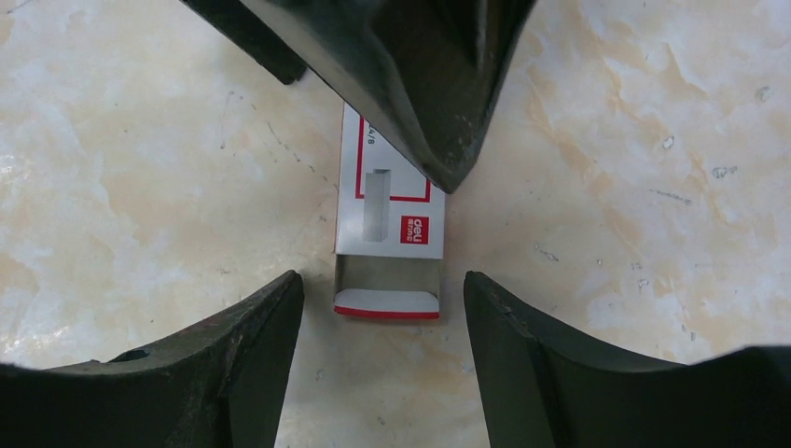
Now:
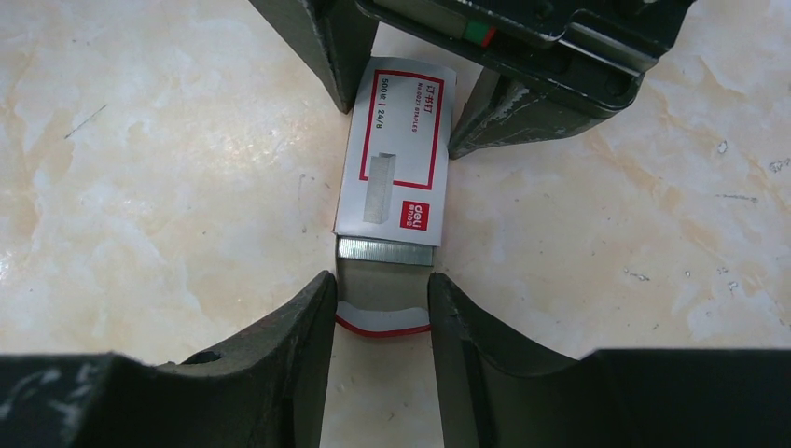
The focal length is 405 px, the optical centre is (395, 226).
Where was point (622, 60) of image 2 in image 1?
moved
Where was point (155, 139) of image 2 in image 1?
[95, 31]
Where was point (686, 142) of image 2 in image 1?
[631, 130]
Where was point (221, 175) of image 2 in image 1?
[153, 79]
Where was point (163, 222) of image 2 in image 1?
[89, 114]
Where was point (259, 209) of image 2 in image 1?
[184, 118]
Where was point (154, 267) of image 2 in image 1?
[73, 155]
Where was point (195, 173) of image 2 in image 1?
[128, 71]
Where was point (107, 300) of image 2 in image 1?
[23, 177]
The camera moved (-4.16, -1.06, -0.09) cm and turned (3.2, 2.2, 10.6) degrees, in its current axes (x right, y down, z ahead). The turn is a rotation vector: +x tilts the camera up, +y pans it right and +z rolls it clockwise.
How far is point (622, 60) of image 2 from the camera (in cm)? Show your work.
Same point in image 1: it moved, so can't triangulate
Estimated depth ≈ 7.3 cm
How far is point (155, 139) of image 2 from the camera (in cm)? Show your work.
Same point in image 1: (95, 31)
Lens distortion: small
With the camera's turn undone = (95, 31) rotated by (-3.2, -2.2, -10.6) degrees = (48, 112)
Parallax in x = 48 - 155 = -107 px
Pixels from centre = 48 - 395 = -347 px
Depth = (focal length * move right - pixels from centre * move ahead) / parallax = (405 * (-4.16) - (-347) * (-0.09)) / (-107) = (-1684.8 - 31.23) / (-107) = -1716.03 / (-107) = 16.0 cm
